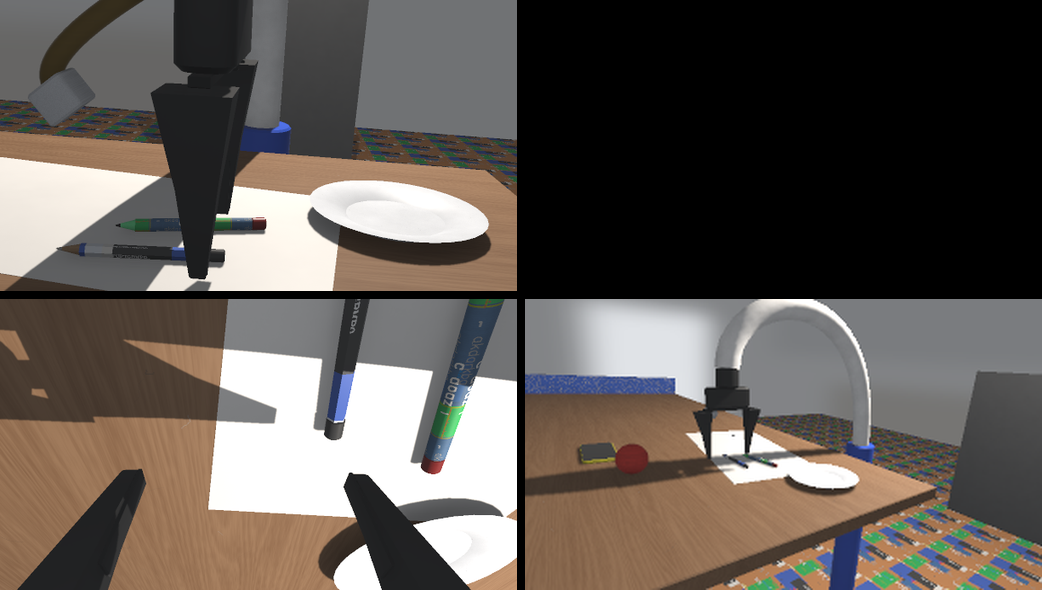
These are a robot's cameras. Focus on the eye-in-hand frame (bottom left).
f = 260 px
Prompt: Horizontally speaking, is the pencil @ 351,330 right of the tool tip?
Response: Yes.

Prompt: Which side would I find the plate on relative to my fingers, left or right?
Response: right

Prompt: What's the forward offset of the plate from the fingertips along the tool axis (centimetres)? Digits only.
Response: 4.3

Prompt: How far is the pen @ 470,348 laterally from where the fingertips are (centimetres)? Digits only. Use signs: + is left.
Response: -9.5

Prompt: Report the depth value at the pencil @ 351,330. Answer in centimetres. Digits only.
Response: 10.3

